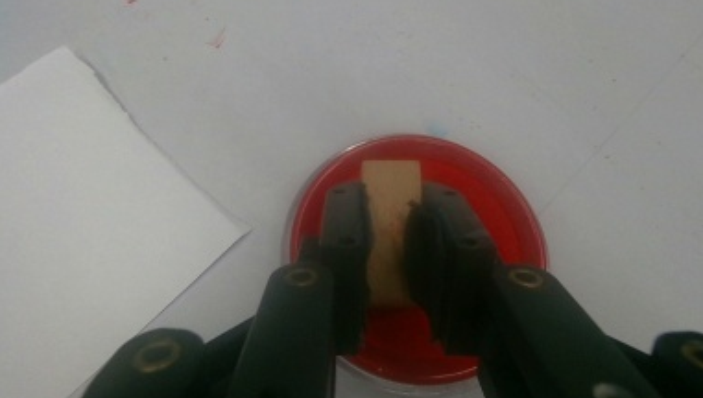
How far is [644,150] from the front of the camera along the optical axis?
0.15 m

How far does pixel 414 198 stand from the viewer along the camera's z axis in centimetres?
9.6

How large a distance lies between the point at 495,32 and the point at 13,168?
0.628 feet

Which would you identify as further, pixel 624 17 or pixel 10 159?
pixel 624 17

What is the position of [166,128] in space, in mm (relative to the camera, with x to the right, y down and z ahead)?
(-67, -26, 146)

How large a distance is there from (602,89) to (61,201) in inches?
8.18

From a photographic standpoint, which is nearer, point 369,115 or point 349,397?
point 349,397

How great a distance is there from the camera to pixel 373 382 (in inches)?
4.55

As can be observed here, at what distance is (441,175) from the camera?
12.8cm

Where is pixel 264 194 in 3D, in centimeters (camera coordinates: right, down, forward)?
(-3.0, -0.2, 13.8)

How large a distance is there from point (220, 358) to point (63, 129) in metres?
0.12

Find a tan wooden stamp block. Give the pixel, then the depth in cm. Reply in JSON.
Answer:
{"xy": [392, 225], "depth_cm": 9.5}

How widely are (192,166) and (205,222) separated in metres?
0.02

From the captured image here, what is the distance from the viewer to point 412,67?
16.4 centimetres

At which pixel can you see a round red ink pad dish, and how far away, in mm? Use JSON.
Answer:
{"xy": [512, 225], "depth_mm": 122}

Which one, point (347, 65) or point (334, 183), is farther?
point (347, 65)

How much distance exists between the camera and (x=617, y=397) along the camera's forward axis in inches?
1.84

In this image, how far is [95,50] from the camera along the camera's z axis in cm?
15.9

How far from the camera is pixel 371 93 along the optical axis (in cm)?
15.8
